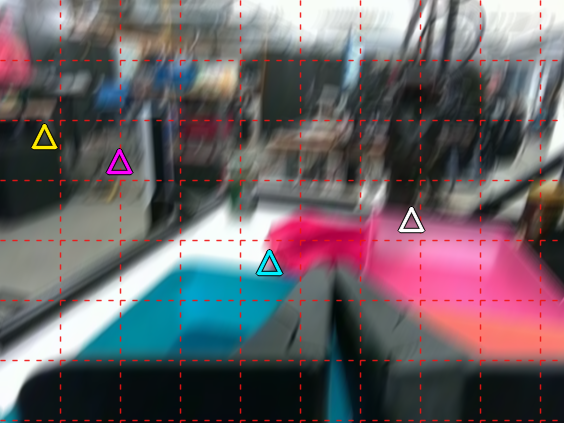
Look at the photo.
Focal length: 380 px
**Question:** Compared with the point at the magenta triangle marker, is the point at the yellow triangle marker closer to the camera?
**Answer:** yes

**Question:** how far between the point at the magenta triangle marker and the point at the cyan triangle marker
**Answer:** 4711mm

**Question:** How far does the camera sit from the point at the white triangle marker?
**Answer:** 553mm

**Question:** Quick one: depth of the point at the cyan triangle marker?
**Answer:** 548mm

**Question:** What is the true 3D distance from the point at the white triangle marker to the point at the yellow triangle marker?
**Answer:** 3916mm

